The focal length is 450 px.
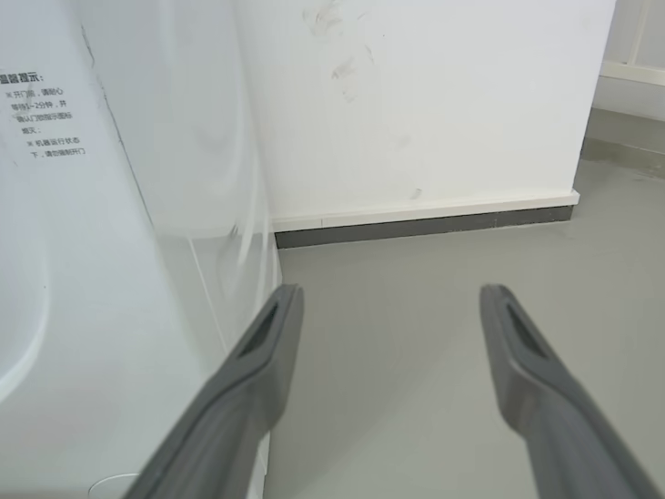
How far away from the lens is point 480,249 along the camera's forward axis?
0.96 metres

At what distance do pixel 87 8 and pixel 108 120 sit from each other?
5.6cm

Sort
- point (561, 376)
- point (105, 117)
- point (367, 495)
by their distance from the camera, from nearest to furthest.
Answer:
point (561, 376) → point (105, 117) → point (367, 495)

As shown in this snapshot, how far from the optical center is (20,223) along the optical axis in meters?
0.32

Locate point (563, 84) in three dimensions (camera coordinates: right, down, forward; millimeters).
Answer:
(451, -325, 845)

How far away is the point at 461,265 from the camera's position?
36.18 inches

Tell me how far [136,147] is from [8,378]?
24.4 cm

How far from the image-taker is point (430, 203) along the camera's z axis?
0.98m

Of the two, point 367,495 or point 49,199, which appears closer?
point 49,199

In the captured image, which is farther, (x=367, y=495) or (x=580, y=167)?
(x=580, y=167)

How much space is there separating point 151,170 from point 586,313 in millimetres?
750

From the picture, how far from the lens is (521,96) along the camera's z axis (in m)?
0.86

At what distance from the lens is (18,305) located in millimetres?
362

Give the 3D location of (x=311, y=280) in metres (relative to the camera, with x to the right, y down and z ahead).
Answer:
(-0.042, 0.064, 0.932)

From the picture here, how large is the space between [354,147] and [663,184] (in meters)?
0.86

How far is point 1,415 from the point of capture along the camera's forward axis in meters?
0.40

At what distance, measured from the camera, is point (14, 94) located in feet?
0.85

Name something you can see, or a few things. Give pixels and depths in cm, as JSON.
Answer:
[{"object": "white wall", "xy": [422, 86], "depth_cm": 84.7}]
